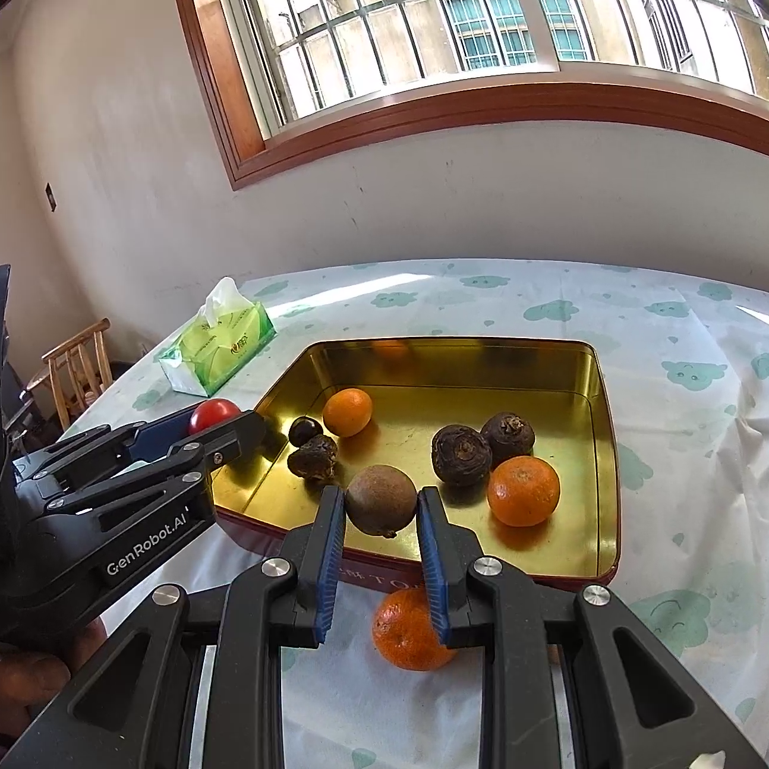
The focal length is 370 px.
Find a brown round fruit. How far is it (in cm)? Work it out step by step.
Pixel: (380, 501)
Edges: (354, 527), (406, 475)
Apparent size = √((406 - 354)² + (527 - 475)²) = 74 px
True size ≈ 2.4 cm
Distance from the camera = focal length × true size / apparent size = 370 × 2.4 / 74 = 12.0 cm
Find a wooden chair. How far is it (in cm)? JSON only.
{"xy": [79, 369], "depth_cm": 100.9}
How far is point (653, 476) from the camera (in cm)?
18.5
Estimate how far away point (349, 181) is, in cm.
64.0
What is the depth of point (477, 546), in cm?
8.7
